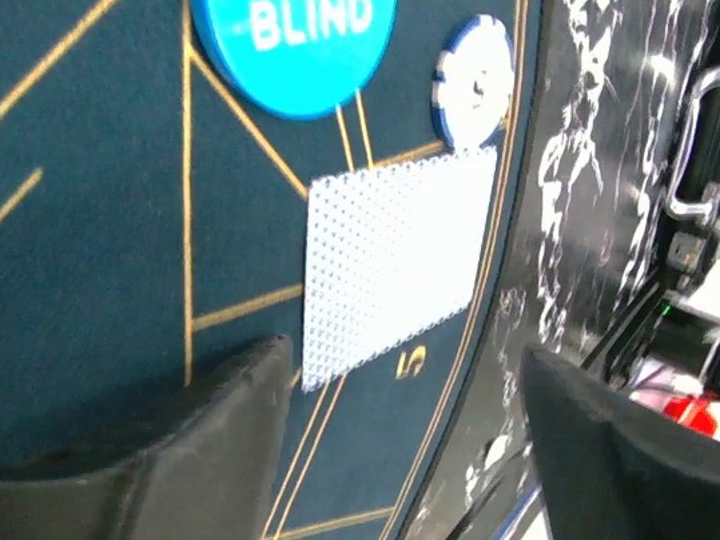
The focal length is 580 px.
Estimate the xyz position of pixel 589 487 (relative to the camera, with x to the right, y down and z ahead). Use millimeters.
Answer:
(37, 35, 90)

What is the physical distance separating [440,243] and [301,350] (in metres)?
0.063

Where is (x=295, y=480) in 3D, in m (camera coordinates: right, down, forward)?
(-0.020, 0.067, 0.185)

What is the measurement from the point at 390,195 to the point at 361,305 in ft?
0.112

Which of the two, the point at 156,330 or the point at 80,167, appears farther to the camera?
the point at 156,330

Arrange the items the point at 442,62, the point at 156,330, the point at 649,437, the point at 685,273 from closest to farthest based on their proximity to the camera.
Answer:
the point at 649,437
the point at 156,330
the point at 442,62
the point at 685,273

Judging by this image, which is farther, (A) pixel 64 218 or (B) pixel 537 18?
(B) pixel 537 18

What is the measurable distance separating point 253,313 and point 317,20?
6.9 cm

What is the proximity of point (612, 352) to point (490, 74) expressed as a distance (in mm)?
370

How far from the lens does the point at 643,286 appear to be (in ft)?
1.587

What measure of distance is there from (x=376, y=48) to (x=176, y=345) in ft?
0.265

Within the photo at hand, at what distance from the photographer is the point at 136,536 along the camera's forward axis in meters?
0.070

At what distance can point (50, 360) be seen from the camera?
11.1cm

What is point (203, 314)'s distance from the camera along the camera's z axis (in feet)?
0.438

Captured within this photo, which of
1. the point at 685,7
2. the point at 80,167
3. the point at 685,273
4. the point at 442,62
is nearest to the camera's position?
the point at 80,167

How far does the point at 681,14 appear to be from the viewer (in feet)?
1.016

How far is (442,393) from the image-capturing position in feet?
0.794

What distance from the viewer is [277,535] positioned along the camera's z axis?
0.189 m

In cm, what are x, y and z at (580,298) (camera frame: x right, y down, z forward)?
(14.1, 1.8, 35.7)

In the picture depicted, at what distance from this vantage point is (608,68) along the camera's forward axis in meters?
0.262

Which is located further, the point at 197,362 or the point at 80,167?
the point at 197,362

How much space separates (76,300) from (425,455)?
0.182 meters

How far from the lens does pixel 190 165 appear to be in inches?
4.61
